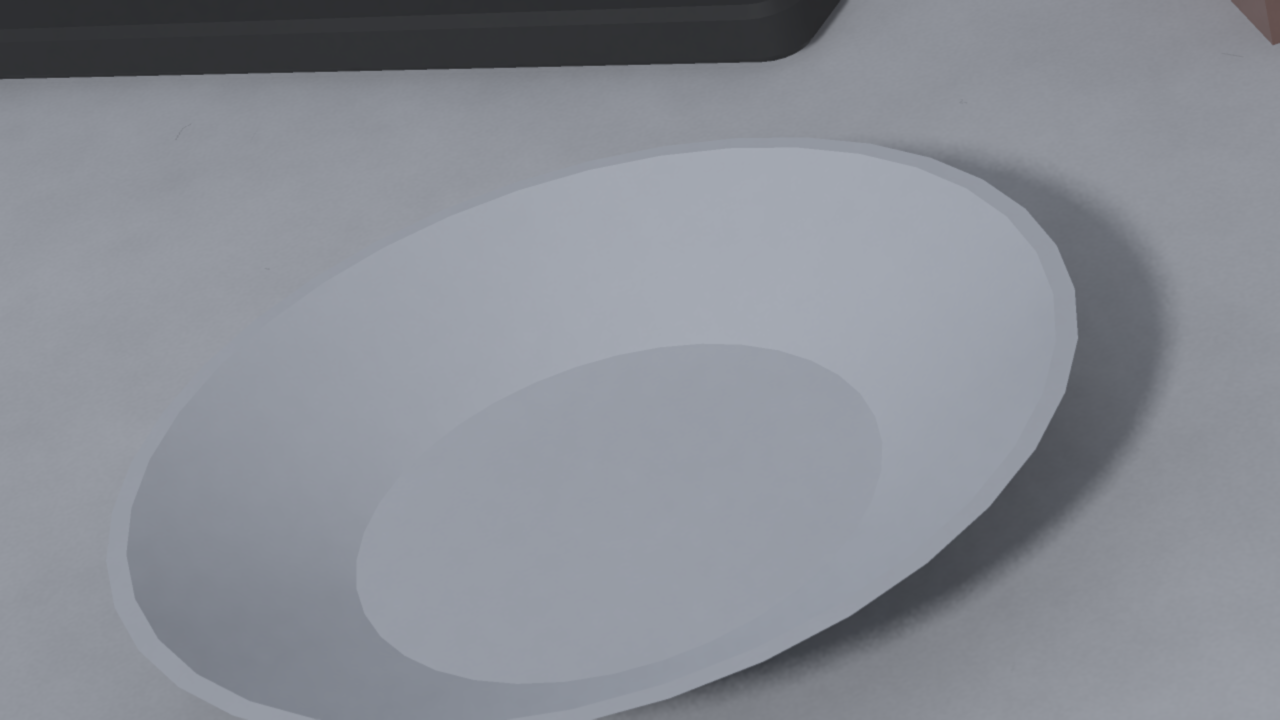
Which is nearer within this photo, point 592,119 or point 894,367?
point 894,367

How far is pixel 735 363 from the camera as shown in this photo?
45.2cm

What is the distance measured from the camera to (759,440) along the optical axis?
0.43 meters

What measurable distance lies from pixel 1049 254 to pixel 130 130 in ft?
0.78

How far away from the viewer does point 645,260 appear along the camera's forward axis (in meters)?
0.47

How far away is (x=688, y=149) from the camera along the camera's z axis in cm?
47.5

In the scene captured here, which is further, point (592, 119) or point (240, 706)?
point (592, 119)

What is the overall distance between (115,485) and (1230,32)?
0.20 metres

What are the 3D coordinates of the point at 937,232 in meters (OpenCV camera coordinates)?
(0.044, -0.019, 0.441)

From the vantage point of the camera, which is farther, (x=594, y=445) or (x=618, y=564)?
(x=594, y=445)

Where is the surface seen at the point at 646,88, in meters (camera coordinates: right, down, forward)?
(0.001, -0.050, 0.545)

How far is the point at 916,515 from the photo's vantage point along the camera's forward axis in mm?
393

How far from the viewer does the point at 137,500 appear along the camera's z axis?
0.43 metres

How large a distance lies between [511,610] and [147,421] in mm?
105

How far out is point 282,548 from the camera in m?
0.43

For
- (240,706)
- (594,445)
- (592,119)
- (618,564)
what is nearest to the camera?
(240,706)

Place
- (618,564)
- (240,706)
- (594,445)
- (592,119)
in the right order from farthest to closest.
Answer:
(592,119)
(594,445)
(618,564)
(240,706)

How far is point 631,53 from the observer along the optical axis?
1.806ft

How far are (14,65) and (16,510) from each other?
0.551 ft

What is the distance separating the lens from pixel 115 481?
481mm

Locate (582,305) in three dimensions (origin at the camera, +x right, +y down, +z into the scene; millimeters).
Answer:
(-9, -9, 469)

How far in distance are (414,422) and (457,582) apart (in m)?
0.04
